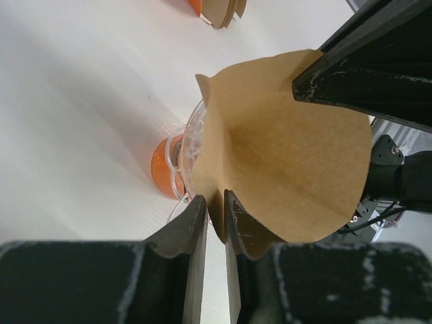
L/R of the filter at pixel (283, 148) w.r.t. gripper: Right.
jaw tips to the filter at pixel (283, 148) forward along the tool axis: 3.9 cm.
